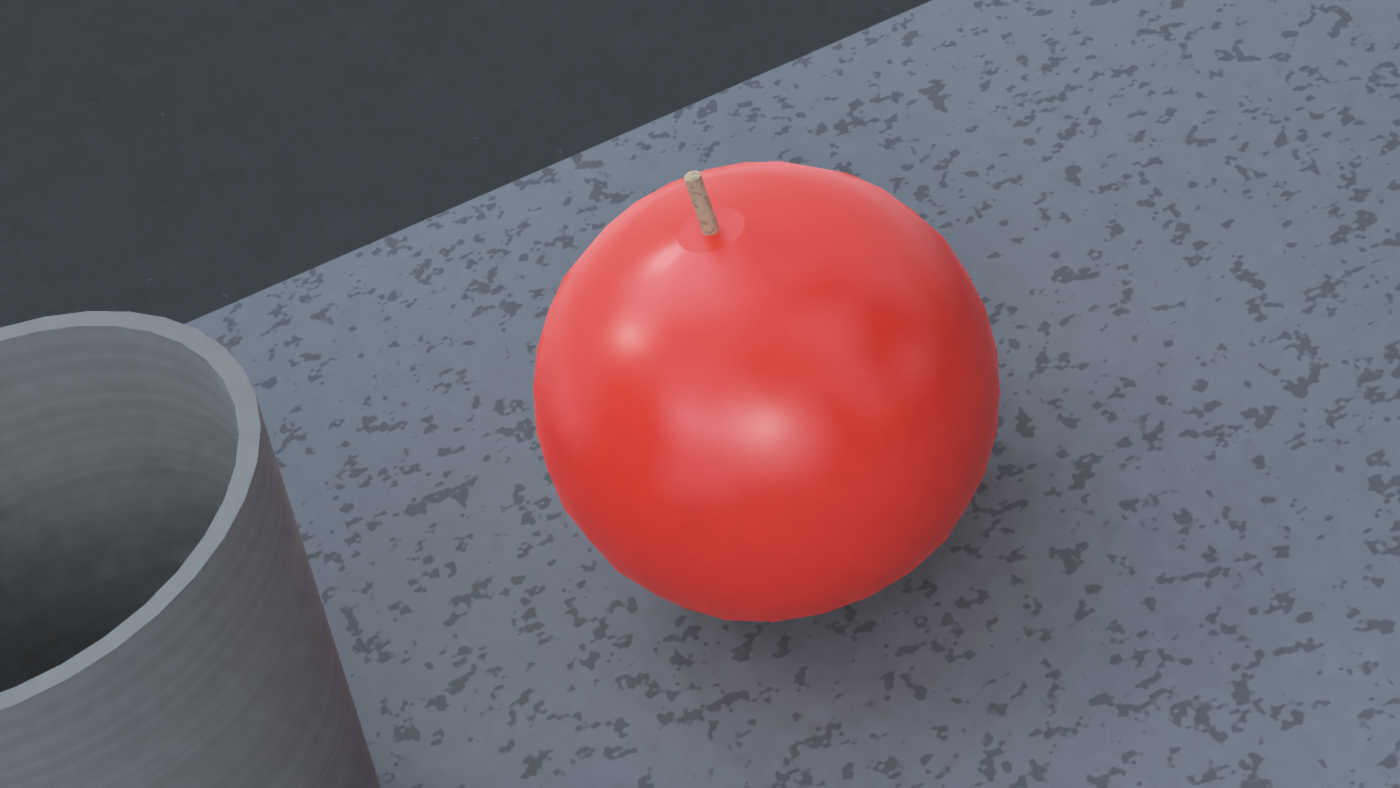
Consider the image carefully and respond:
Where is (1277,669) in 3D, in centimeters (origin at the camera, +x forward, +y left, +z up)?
(41.0, -8.3, -4.0)

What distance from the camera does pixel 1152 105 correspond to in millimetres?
511

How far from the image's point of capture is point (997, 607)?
0.433 metres

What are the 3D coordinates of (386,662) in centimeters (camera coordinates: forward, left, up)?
(46.0, 5.0, -4.3)

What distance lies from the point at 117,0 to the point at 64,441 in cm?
218.3

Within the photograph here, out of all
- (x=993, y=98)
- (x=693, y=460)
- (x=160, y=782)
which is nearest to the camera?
(x=160, y=782)

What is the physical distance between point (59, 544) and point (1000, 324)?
0.161 m

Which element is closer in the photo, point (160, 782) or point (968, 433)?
point (160, 782)

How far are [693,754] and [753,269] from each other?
0.076 metres

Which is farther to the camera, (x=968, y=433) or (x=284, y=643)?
(x=968, y=433)

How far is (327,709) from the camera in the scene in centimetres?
39.0

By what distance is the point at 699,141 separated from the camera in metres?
0.540

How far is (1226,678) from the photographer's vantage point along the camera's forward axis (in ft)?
1.350

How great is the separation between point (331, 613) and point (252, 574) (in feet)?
0.361

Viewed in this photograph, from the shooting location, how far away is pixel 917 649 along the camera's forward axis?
0.431 meters

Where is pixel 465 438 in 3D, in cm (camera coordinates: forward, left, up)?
(49.5, 4.1, -0.8)

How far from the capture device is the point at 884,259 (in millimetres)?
410

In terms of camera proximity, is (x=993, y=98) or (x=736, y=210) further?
(x=993, y=98)

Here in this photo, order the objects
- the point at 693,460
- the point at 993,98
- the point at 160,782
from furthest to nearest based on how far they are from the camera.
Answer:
the point at 993,98, the point at 693,460, the point at 160,782

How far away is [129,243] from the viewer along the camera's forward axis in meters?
2.241

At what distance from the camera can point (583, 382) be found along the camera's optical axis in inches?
16.20

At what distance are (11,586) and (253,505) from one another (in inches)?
2.80

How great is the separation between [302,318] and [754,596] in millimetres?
150
